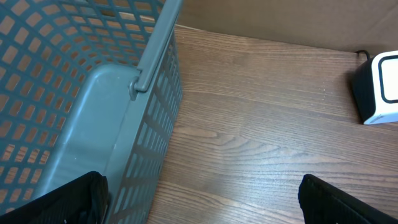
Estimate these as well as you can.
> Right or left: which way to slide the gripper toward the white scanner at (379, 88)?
Right.
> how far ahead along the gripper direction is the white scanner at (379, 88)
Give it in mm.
About 273mm.
